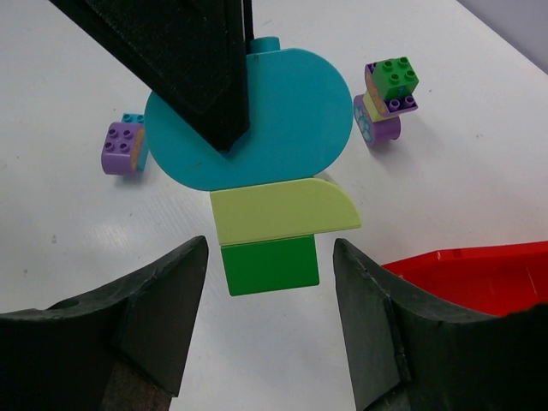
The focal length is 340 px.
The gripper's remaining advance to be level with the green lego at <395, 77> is 21.2 centimeters.
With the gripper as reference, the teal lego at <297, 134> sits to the right.
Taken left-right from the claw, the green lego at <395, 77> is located 11.1 centimeters right.
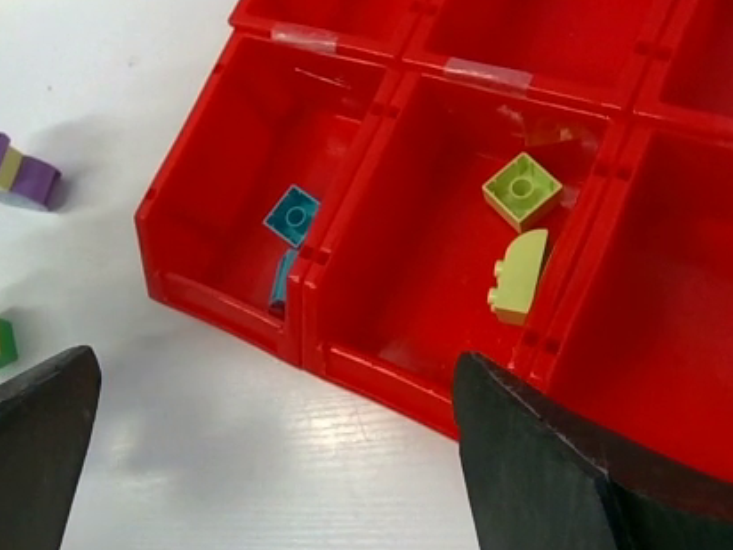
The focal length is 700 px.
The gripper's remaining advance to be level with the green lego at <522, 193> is 21.5 centimeters.
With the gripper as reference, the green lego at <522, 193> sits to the right.
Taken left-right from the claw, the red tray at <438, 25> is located 8.0 centimeters right.
